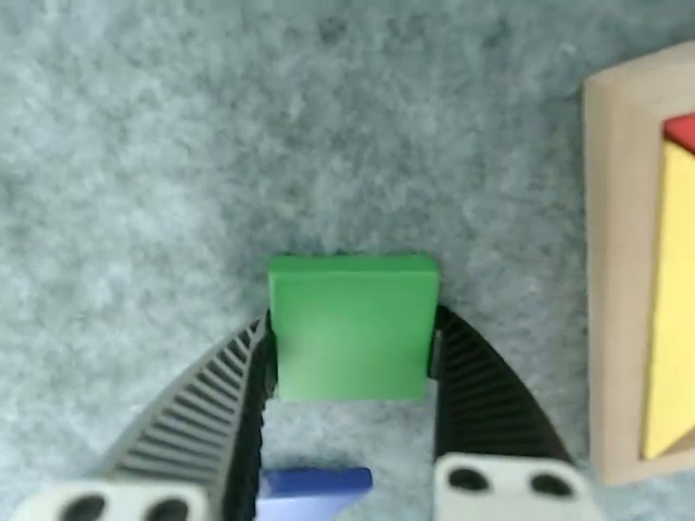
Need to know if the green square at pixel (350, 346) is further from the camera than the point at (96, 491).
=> yes
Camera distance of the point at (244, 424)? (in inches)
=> around 3.5 inches
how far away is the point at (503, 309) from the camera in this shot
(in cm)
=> around 11.9 centimetres
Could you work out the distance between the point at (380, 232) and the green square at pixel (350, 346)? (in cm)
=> around 2.7 centimetres
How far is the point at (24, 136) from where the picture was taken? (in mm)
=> around 91 millimetres
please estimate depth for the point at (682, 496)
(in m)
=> around 0.166 metres
